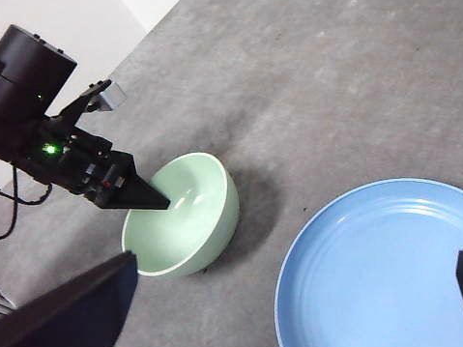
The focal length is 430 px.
Prompt: If the arm reached for the image centre instead of the plate at pixel x=405, y=287, which way would it need to shift to reach the plate at pixel x=405, y=287, right or left?
Response: right

Prompt: Which side edge of the image, left or right, would the plate at pixel x=405, y=287 reach first if pushed sideways along the shortest route out?
Response: right

